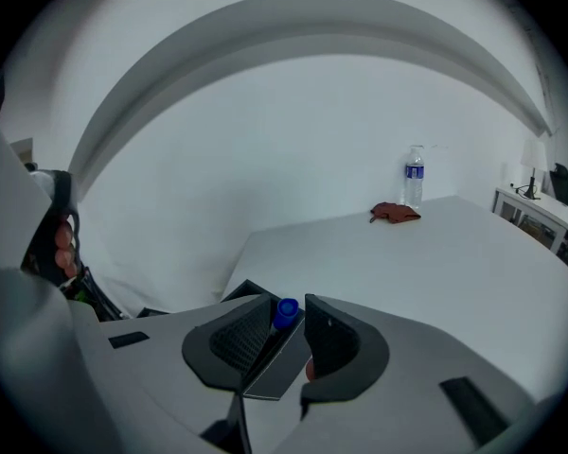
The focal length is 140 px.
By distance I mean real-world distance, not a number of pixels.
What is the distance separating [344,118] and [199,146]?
448mm

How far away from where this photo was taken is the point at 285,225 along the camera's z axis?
504 mm

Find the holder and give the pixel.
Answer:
(244, 290)

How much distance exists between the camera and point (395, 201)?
1.491 ft

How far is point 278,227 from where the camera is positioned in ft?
1.658

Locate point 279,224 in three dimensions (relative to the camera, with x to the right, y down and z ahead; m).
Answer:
(-0.015, -0.008, 0.504)

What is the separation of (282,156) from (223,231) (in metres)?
0.342

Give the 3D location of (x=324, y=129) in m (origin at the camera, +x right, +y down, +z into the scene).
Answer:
(0.117, -0.281, 0.357)

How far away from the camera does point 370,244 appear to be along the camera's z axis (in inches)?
13.30

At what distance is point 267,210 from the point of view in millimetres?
479

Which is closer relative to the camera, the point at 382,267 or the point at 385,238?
the point at 382,267

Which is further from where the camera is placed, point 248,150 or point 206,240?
point 206,240

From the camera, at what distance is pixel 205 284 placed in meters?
0.683

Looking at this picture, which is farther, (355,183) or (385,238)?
(355,183)

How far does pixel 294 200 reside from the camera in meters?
0.463

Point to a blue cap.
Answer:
[285,311]

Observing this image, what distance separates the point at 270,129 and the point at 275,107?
0.065 m

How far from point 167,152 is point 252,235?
16.86 inches

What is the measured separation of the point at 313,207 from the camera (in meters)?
0.475
